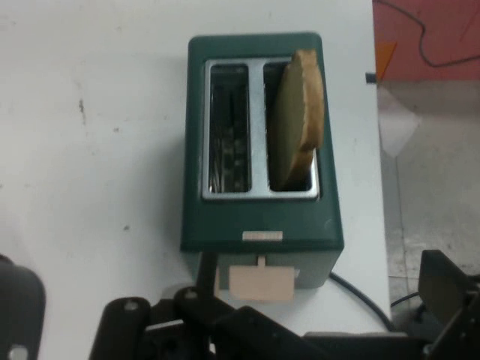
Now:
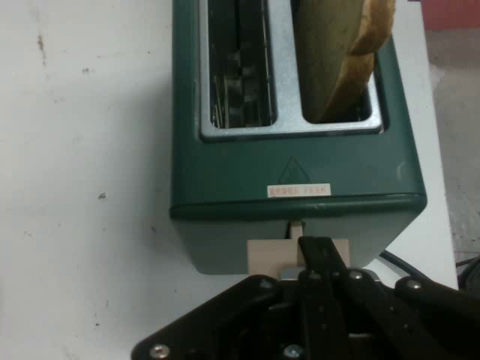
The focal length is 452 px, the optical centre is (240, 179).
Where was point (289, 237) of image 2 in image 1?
[257, 264]
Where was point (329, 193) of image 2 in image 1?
[281, 237]
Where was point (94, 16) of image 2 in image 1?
[123, 86]
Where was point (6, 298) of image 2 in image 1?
[52, 304]
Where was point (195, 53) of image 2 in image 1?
[200, 141]
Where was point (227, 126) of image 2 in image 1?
[222, 183]
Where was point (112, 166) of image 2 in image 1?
[134, 205]
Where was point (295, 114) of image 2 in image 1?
[263, 185]
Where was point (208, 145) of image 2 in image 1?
[206, 203]
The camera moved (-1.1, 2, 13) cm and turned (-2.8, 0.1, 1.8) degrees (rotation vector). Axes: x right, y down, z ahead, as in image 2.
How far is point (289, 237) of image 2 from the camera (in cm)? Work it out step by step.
In image 1: (257, 264)
Lens distortion: small
With the camera's turn undone = (257, 264) rotated by (2.8, -0.1, -1.8) degrees = (258, 241)
Disparity in x = 258 - 289 = -31 px
Pixels from centre = 258 - 240 = 18 px
Depth = (focal length * move right - pixels from centre * move ahead) / disparity = (452 * (-1.1) - 18 * 13) / (-31) = (-497.2 - 234) / (-31) = -731.2 / (-31) = 23.6 cm
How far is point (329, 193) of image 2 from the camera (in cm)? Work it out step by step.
In image 1: (281, 237)
Lens distortion: small
With the camera's turn undone = (281, 237) rotated by (2.8, -0.1, -1.8) degrees = (281, 213)
Disparity in x = 281 - 329 = -48 px
Pixels from centre = 281 - 240 = 41 px
Depth = (focal length * move right - pixels from centre * move ahead) / disparity = (452 * (-1.1) - 41 * 13) / (-48) = (-497.2 - 533) / (-48) = -1030.2 / (-48) = 21.5 cm
